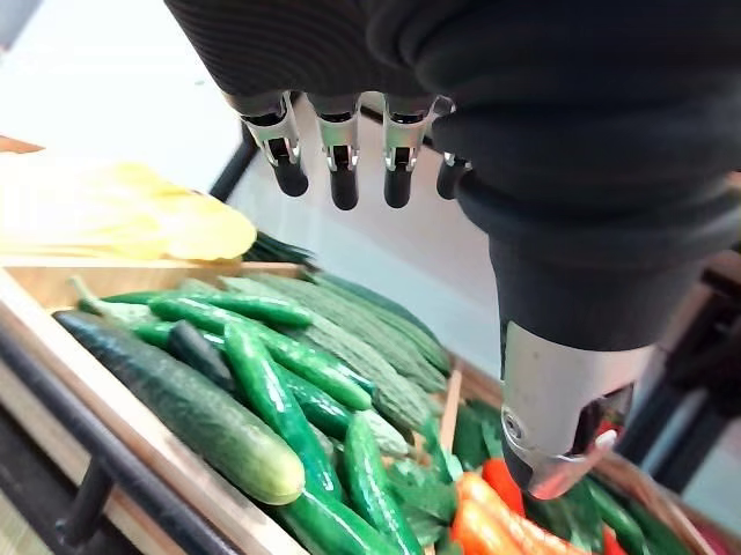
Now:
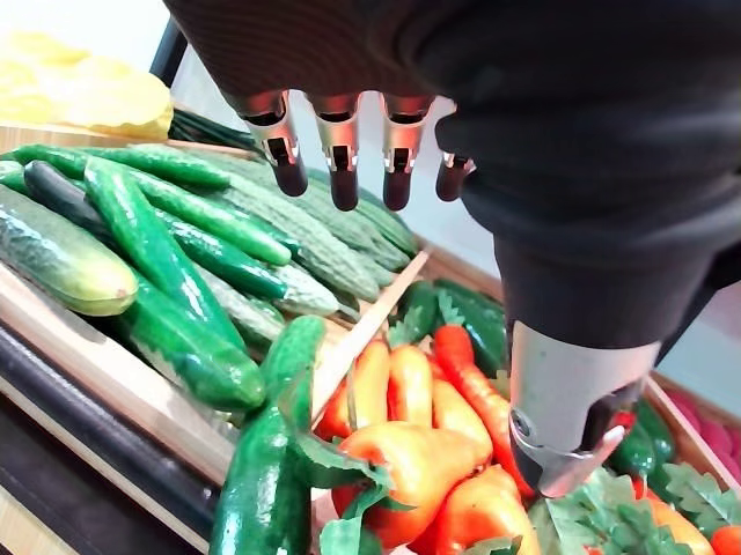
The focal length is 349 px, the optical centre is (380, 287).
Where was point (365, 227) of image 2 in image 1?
[410, 351]
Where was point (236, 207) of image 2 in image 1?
[318, 346]
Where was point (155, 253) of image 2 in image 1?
[285, 413]
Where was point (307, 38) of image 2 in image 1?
on the gripper
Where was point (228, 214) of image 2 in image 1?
[320, 360]
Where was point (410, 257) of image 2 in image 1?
[446, 376]
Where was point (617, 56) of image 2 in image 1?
on the gripper
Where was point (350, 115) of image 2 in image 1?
on the gripper
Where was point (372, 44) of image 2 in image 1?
on the gripper
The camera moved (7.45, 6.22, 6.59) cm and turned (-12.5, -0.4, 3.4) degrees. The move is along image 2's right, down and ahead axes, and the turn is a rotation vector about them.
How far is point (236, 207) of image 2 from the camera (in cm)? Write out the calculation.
In image 1: (318, 346)
Lens distortion: small
Corrected for the turn = (318, 346) rotated by (12.5, 0.4, -3.4) degrees = (323, 273)
Disparity in x = 323 - 236 = 87 px
Pixels from centre = 323 - 380 = -57 px
Depth = (focal length · move right - pixels from centre · move ahead) / disparity = (349 · 7.45 - (-57) · 6.59) / 87 = (2600.05 - (-375.63)) / 87 = 2975.68 / 87 = 34.2 cm
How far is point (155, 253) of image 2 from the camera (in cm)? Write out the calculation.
In image 1: (285, 413)
Lens distortion: small
Corrected for the turn = (285, 413) rotated by (12.5, 0.4, -3.4) degrees = (298, 337)
Disparity in x = 298 - 155 = 143 px
Pixels from centre = 298 - 380 = -82 px
Depth = (focal length · move right - pixels from centre · move ahead) / disparity = (349 · 7.45 - (-82) · 6.59) / 143 = (2600.05 - (-540.38)) / 143 = 3140.43 / 143 = 22.0 cm
